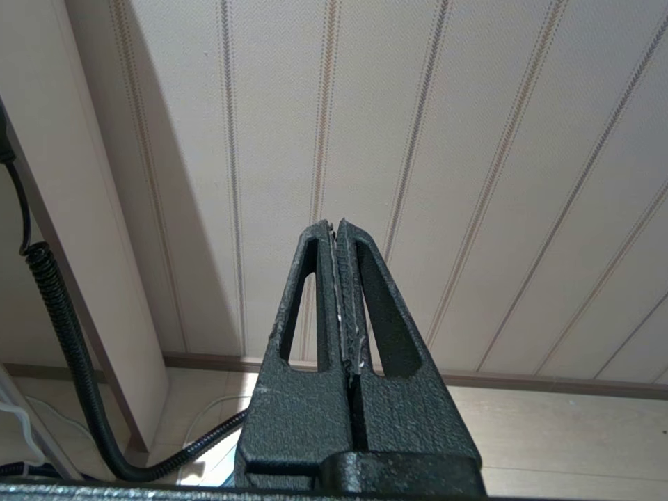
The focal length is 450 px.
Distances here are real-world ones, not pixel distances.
The estimated distance from the spot at pixel (531, 57) to the spot at pixel (609, 138) is 5.8 inches.
The spot at pixel (284, 136) is at a depth of 22.5 inches.
The distance between the lens and the spot at pixel (492, 209) is 24.8 inches.
In camera coordinates, the spot at pixel (665, 210) has a depth of 24.4 inches.
The estimated depth of the spot at pixel (531, 57) from the camera is 19.7 inches.
Relative to the camera, the spot at pixel (502, 44) sits at a depth of 19.4 inches.
The camera sees the spot at pixel (609, 138) at a depth of 21.9 inches.
From the viewpoint of this photo, the spot at pixel (407, 42) is 19.5 inches away.
